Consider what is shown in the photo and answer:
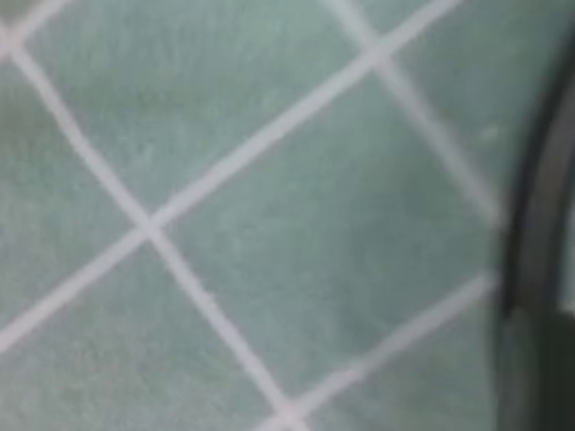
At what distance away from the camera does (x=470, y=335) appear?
0.200 meters

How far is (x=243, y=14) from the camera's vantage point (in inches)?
7.95

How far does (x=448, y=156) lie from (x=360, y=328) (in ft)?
0.098

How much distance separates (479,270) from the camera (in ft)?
0.652

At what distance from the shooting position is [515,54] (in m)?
0.192

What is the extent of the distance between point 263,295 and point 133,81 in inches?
1.49

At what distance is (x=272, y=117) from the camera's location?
0.204 meters

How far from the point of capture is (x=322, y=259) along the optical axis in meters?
0.204

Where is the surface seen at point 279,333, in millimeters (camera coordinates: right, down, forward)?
(-1, 18, 207)

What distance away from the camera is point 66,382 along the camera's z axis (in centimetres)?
21.4

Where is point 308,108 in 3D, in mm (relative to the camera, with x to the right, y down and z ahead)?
(3, -16, 203)

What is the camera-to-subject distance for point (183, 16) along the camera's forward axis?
7.96 inches

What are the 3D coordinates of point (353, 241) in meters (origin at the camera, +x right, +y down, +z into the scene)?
(0.010, 0.004, 0.203)

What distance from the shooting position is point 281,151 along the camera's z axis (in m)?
0.204
